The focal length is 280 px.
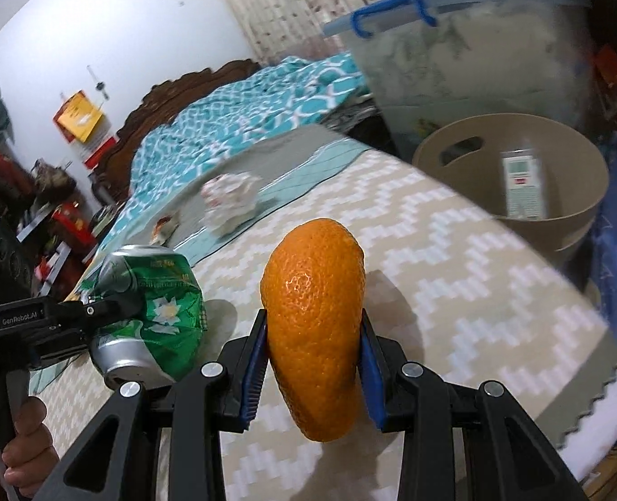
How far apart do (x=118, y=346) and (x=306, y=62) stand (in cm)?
154.4

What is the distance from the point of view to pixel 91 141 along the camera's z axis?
1.734 meters

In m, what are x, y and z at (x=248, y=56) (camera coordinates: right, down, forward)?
(-0.552, -1.770, 2.045)

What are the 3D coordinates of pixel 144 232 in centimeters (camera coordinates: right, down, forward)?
(-36.2, -4.1, 53.5)

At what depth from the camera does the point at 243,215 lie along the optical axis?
0.302 meters

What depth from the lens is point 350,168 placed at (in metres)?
0.288

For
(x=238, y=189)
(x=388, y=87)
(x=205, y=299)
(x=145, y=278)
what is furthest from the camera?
(x=388, y=87)

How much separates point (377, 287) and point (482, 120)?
29.1 cm

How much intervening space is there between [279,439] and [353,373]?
0.063m

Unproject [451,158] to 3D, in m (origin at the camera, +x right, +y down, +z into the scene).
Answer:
(0.187, -0.122, 0.316)

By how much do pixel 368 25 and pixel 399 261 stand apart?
39.3 centimetres

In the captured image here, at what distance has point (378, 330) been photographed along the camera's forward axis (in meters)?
0.143

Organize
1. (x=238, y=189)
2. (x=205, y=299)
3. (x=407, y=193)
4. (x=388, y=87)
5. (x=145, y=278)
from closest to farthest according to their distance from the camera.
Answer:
(x=145, y=278)
(x=407, y=193)
(x=205, y=299)
(x=238, y=189)
(x=388, y=87)

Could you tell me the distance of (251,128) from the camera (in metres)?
0.778

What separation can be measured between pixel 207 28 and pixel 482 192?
8.700ft

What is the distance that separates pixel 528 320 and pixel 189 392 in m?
0.145

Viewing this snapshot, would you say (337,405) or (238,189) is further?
(238,189)

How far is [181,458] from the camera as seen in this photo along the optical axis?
1.70 inches

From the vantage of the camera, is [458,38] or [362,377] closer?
[362,377]

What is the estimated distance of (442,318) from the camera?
0.129 meters

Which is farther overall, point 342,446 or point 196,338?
point 196,338

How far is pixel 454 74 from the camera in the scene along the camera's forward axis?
0.978 feet

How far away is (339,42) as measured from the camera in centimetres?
127.7
